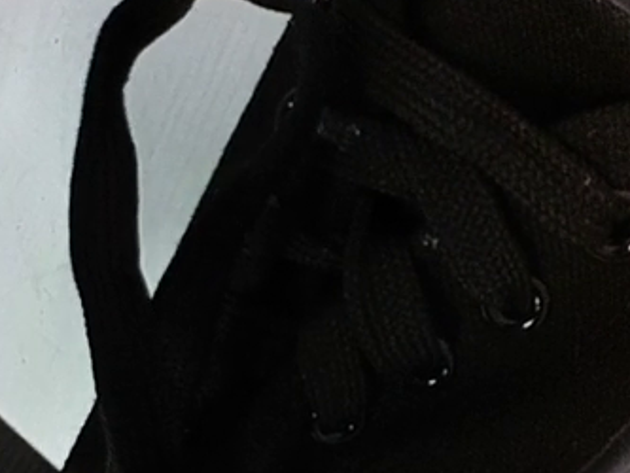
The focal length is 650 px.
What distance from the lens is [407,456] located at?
9.1 centimetres

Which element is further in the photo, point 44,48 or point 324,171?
point 44,48

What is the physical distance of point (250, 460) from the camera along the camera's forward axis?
9.4cm

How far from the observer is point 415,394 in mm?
87

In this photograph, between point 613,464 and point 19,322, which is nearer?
point 613,464

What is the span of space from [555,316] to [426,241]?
19 millimetres

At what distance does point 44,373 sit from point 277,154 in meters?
0.178

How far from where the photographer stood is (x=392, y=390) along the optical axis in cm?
8.7

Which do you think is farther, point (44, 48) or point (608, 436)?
point (44, 48)

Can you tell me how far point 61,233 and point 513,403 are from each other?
0.173 m

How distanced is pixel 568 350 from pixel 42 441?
22.0cm

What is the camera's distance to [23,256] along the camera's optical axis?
0.756 feet

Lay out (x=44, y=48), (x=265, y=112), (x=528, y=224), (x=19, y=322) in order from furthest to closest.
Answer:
(x=19, y=322) > (x=44, y=48) > (x=265, y=112) > (x=528, y=224)

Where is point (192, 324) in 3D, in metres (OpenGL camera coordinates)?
(-0.019, -0.014, -0.099)

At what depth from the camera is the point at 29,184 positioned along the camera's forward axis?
0.735 ft

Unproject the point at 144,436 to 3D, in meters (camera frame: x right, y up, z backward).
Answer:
(-0.025, -0.030, -0.091)

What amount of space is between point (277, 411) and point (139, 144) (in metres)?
0.113

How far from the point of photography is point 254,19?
15.3cm

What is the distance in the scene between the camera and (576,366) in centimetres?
7.8

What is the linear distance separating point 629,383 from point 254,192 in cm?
5.8

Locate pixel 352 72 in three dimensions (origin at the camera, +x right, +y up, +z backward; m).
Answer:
(0.005, 0.021, -0.082)

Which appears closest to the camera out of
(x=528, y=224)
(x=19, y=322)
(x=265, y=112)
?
(x=528, y=224)

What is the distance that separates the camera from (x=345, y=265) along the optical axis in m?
0.082
